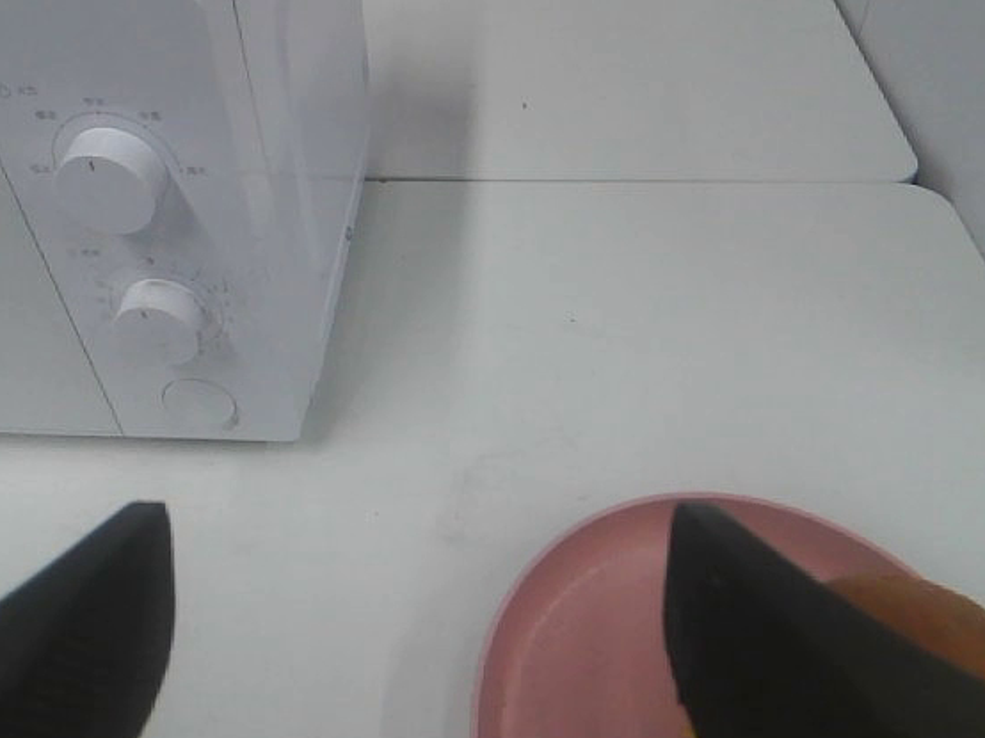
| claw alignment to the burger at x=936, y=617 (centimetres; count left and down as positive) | -16, +11 |
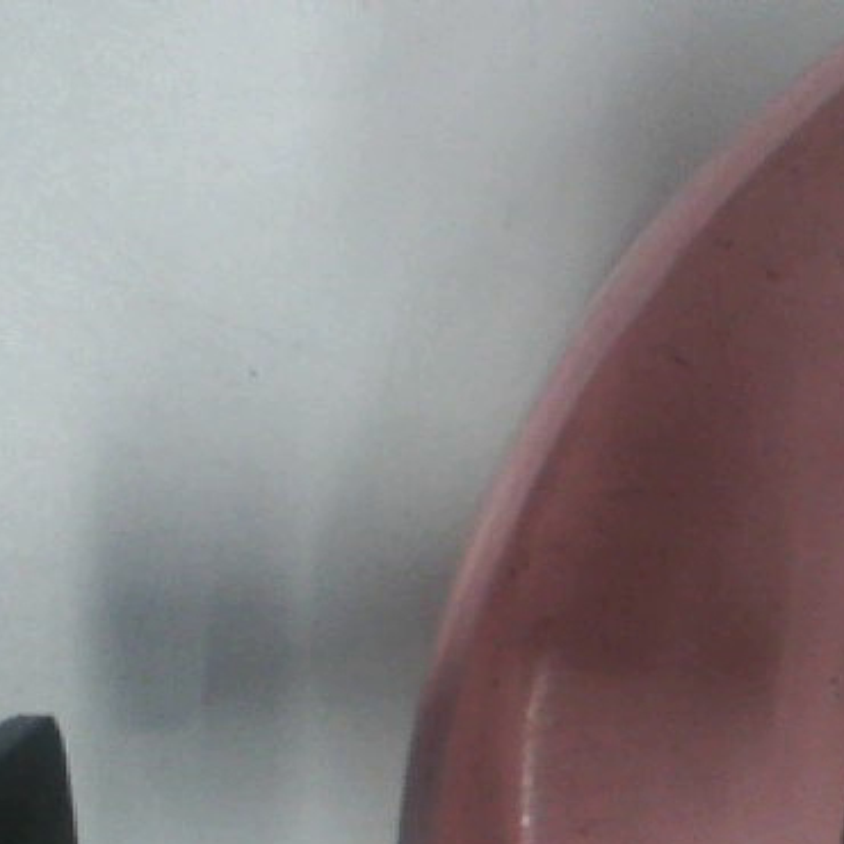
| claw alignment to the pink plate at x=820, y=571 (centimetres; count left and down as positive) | -4, -1 |
